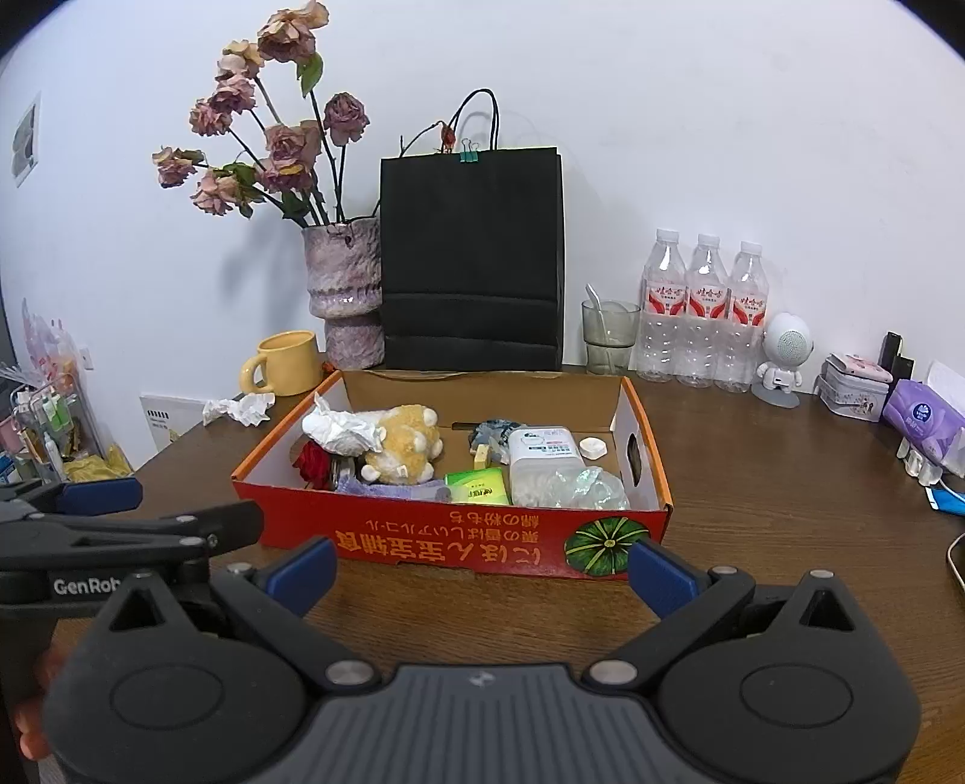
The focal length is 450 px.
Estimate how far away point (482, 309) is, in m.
0.603
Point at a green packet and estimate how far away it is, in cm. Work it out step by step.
Position in the image: (484, 485)
Edge pixels: (451, 493), (504, 485)
Size in pixels = sqrt((504 - 451)^2 + (493 - 485)^2) = 54 px
Physical size: about 4.5 cm
Depth = focal length * physical size / size in pixels = 450 * 4.5 / 54 = 37.5 cm
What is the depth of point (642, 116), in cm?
50.4
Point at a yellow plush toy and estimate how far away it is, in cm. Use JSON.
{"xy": [407, 428], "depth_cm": 40.3}
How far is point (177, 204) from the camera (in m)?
0.765
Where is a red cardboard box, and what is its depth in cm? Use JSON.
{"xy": [511, 540], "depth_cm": 30.5}
